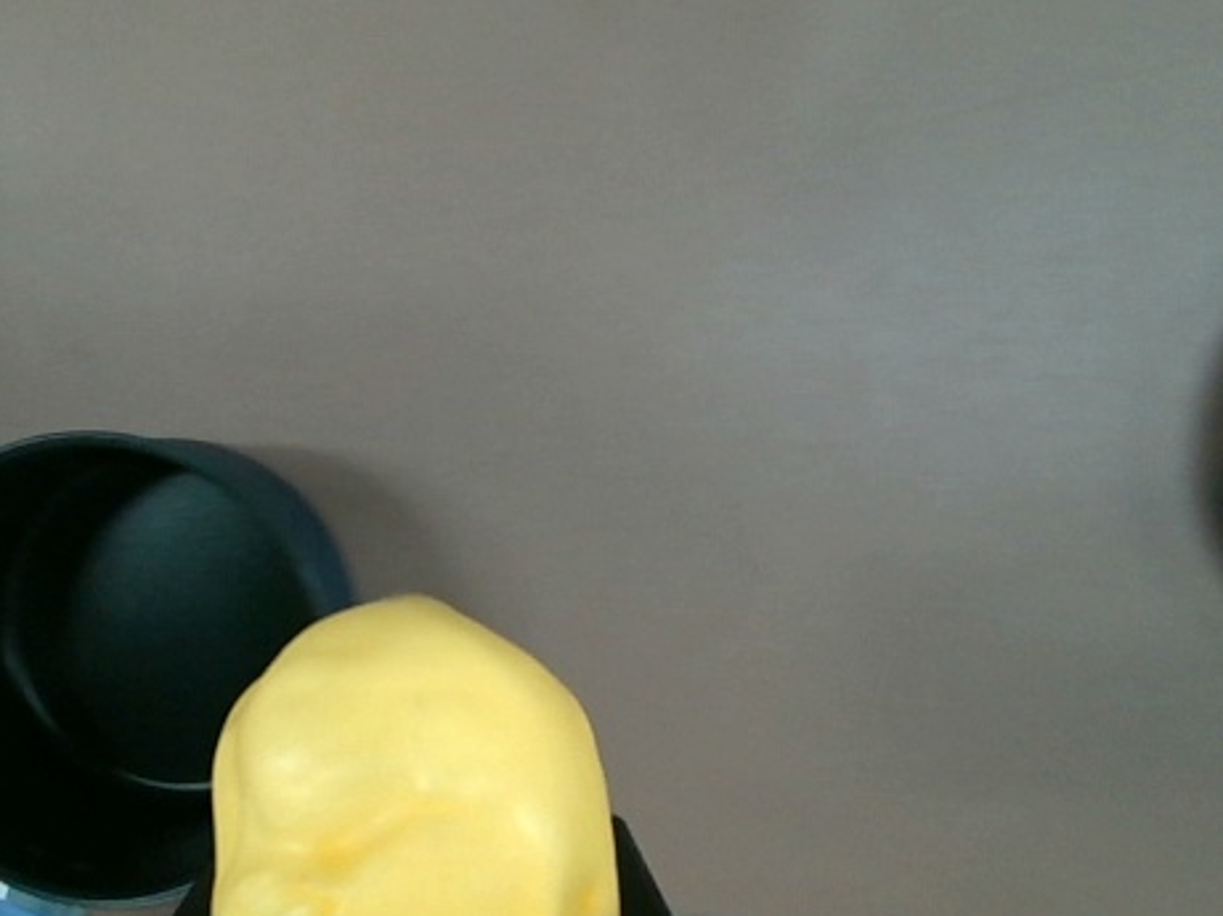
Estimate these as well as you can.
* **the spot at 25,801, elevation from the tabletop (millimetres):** 39
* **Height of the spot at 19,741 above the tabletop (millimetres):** 20
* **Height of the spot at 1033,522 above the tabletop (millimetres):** 0
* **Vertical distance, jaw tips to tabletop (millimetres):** 271
